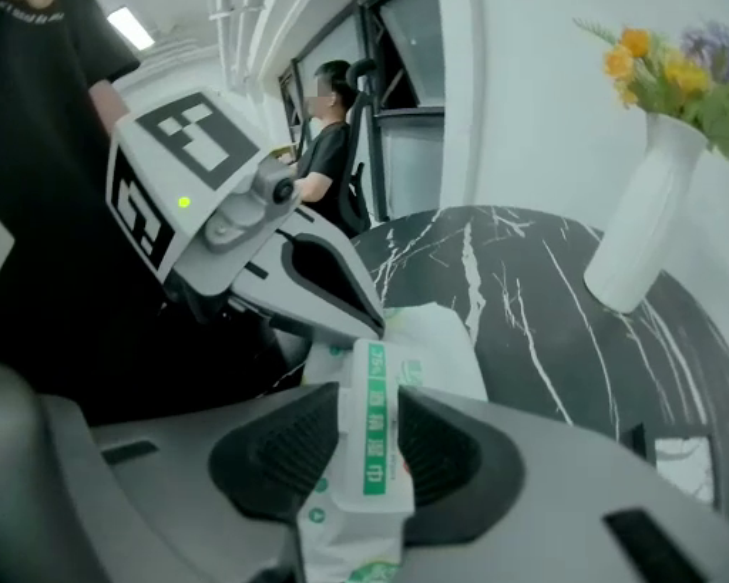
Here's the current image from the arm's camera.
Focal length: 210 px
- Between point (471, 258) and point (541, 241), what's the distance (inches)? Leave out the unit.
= 6.4
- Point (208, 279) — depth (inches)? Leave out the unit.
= 3.7
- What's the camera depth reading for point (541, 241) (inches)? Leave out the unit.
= 12.0
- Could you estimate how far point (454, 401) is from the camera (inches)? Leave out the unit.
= 3.4
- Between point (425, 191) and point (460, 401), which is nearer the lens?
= point (460, 401)
